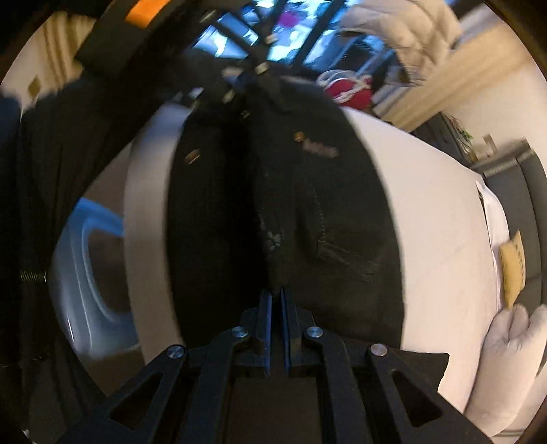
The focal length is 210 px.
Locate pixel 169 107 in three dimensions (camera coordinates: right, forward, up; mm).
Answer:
(-130, 204, 160)

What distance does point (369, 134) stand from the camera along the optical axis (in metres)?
0.317

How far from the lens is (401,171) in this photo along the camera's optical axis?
330mm

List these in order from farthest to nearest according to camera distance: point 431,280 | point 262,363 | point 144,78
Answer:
point 431,280, point 144,78, point 262,363

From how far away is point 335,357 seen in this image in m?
0.063

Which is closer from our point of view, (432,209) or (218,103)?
(218,103)

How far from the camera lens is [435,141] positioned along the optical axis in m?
1.290

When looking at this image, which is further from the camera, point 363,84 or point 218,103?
point 363,84

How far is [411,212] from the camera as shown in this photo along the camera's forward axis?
1.023 feet

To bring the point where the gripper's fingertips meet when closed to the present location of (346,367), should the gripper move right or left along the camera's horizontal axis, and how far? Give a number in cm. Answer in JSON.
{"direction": "right", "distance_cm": 2.3}

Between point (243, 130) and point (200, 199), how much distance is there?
9.3 cm

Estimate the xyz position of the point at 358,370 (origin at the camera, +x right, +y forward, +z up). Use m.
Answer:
(0.032, 0.063, -0.051)

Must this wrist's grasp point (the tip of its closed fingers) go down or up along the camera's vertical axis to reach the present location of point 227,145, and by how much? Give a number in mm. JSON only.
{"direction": "up", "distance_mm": 134}

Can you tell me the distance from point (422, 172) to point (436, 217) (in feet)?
0.351

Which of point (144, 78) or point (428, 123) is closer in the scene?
point (144, 78)

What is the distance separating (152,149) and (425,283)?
44.8 centimetres

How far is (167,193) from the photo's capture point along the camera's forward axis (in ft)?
0.603

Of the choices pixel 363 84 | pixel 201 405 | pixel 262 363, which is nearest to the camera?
pixel 201 405

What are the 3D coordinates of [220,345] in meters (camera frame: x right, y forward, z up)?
(-0.020, 0.072, -0.042)

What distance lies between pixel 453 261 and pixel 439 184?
195 millimetres

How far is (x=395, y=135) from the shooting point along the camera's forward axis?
0.361m

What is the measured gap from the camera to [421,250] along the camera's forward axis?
0.993 ft

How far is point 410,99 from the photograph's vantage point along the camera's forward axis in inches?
42.56

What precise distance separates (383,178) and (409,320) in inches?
9.02

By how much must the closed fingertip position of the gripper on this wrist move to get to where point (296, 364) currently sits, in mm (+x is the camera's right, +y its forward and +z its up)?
(7, -64, -10)

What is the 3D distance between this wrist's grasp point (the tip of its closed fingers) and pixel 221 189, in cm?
12.0

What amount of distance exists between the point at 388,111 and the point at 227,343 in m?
1.854
